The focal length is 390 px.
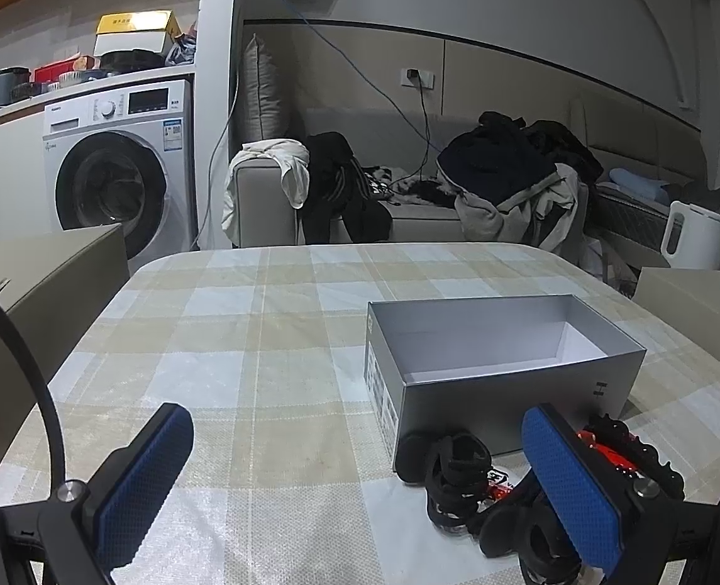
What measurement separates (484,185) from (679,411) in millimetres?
1173

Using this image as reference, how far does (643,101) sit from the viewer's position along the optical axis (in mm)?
1967

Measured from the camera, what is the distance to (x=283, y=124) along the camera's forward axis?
1.398m

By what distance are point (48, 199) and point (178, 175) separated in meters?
0.534

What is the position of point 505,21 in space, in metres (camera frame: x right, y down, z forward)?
(0.820, -1.524, 1.665)

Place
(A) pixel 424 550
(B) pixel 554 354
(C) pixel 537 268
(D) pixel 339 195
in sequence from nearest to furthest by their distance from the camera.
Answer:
(A) pixel 424 550 → (B) pixel 554 354 → (C) pixel 537 268 → (D) pixel 339 195

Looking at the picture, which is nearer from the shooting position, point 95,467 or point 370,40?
point 95,467

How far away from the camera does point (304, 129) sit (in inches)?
63.47

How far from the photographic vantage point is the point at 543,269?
0.549 meters

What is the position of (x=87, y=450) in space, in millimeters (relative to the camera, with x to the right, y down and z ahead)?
(-177, 102, 190)

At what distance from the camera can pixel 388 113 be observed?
1620 mm

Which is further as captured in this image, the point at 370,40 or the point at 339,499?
the point at 370,40

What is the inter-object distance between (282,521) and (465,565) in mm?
94

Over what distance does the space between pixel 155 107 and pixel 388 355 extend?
4.237 feet

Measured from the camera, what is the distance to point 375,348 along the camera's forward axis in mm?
247

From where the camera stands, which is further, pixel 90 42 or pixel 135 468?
pixel 90 42

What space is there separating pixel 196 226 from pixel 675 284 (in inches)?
54.74

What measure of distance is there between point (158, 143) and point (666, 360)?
4.634 feet

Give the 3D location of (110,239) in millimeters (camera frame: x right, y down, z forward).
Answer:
(-390, -85, 512)

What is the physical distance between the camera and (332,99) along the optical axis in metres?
1.694

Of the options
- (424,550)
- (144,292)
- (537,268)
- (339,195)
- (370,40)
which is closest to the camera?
(424,550)

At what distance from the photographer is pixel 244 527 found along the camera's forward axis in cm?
16.4

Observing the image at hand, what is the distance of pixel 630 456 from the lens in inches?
7.03
